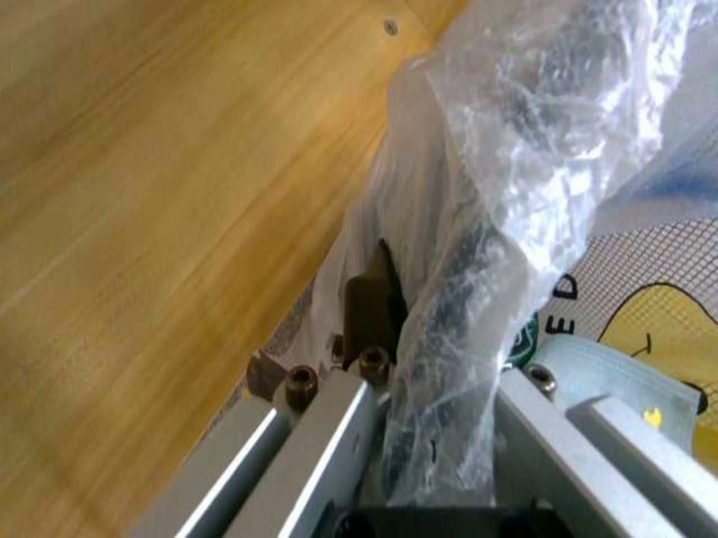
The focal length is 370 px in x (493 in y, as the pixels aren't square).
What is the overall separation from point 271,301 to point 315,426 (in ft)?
0.639

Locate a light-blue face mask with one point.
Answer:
(597, 366)

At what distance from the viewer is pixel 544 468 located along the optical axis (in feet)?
0.261

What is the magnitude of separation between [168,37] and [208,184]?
0.322 feet

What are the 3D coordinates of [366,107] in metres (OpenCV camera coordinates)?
(0.007, -0.111, 0.327)

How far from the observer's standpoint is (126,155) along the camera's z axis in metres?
0.258

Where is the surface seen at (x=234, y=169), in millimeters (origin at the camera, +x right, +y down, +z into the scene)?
(-96, -59, 281)

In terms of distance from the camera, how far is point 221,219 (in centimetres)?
27.0

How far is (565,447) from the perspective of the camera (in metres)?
0.077

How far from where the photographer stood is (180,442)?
0.766 ft

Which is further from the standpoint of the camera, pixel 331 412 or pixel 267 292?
pixel 267 292

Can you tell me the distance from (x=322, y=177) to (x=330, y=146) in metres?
0.023

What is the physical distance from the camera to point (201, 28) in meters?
0.296

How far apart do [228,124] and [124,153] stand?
75 mm

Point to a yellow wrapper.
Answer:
(663, 314)

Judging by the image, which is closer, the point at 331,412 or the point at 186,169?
the point at 331,412

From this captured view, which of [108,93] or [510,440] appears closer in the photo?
[510,440]

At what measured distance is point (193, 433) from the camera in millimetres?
237

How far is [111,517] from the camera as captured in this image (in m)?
0.215
